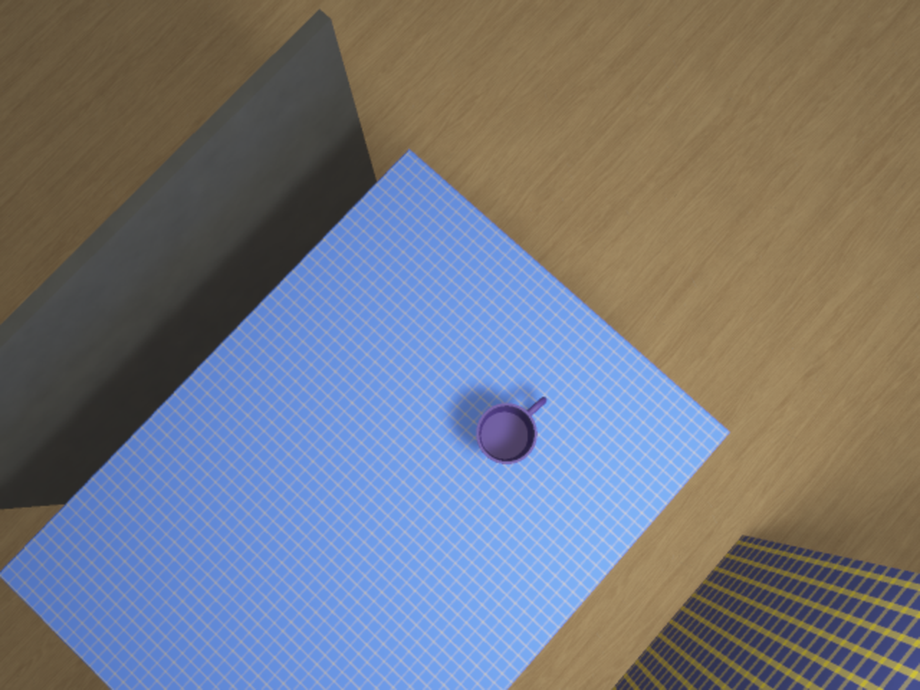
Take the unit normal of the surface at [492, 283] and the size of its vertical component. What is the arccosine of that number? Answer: 0 deg
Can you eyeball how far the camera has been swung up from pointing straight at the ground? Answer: 8 deg
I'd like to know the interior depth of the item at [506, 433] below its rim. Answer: 0.058 m
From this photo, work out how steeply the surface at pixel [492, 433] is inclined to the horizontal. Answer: 0 deg
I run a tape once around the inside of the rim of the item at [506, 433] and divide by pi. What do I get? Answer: 0.073 m
